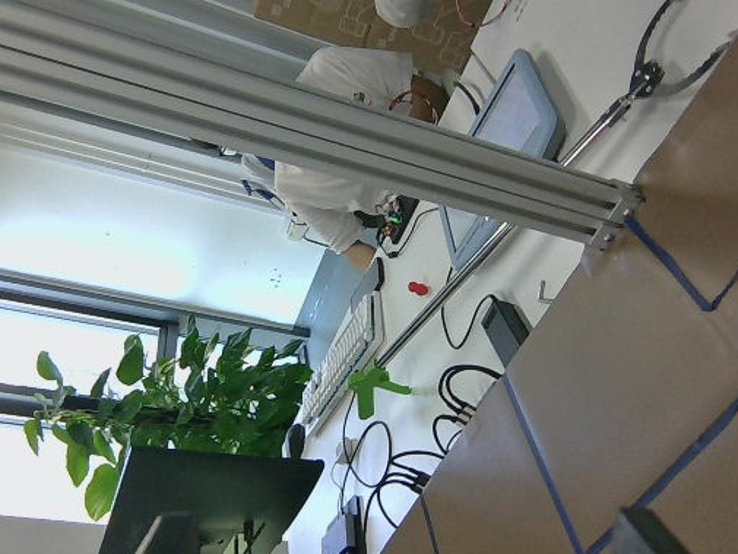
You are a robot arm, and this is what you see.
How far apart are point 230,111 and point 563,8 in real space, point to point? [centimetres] 66.2 centimetres.
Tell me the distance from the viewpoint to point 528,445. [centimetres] 72.8 centimetres.
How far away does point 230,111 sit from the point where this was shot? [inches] 20.6 inches.
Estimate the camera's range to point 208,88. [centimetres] 51.3 centimetres.
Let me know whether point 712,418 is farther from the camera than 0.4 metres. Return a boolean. True
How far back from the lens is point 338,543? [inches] 50.7 inches.
